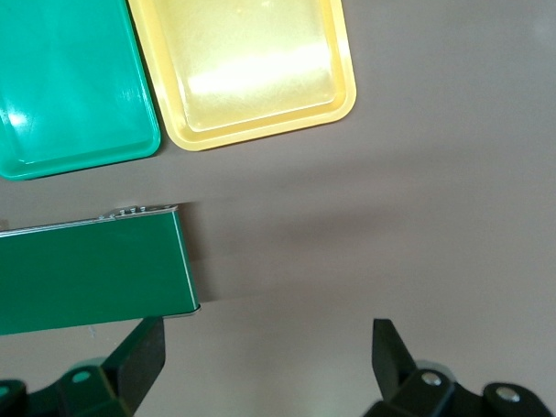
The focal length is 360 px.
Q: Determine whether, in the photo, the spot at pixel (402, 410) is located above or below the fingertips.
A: below
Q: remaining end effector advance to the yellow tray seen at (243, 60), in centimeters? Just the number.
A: 35.2
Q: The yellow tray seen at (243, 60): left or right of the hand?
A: left
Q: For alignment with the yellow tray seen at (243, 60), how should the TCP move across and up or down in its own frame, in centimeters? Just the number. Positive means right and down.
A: [-5.8, -21.1]
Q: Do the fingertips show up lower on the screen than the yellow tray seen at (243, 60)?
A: yes
